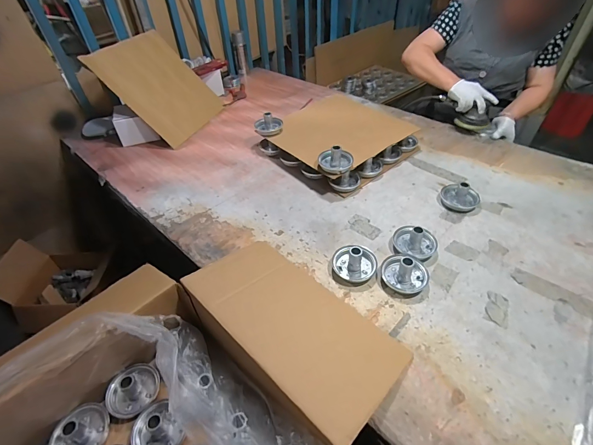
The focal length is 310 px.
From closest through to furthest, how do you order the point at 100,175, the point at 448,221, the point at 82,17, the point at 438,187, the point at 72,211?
the point at 448,221
the point at 438,187
the point at 100,175
the point at 82,17
the point at 72,211

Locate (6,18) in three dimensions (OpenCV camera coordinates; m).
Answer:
(-0.954, -0.671, 1.030)

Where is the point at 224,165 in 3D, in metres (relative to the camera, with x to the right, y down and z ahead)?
(-0.238, -0.188, 1.034)

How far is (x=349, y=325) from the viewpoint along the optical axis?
1.930 feet

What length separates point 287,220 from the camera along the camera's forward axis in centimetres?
81.2

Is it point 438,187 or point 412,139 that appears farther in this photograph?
point 412,139

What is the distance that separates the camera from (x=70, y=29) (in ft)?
4.673

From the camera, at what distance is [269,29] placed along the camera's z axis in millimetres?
1852

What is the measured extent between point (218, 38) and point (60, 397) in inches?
65.15

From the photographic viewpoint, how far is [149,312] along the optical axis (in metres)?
0.586

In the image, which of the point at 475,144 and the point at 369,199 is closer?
the point at 369,199

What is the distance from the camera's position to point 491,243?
0.735m

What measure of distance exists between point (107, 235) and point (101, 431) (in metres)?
1.107

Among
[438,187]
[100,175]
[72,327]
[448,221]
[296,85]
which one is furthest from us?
[296,85]

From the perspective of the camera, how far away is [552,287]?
0.637 meters

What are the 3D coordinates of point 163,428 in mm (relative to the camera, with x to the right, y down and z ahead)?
(-234, 362, 550)

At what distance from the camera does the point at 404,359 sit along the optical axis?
53.8 centimetres

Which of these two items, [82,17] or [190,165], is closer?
[190,165]

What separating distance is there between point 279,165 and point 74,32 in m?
1.271

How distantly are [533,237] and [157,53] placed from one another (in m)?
1.427

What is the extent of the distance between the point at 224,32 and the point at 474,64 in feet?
3.923

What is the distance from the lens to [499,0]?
1147 mm

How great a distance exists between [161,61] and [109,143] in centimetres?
39.5
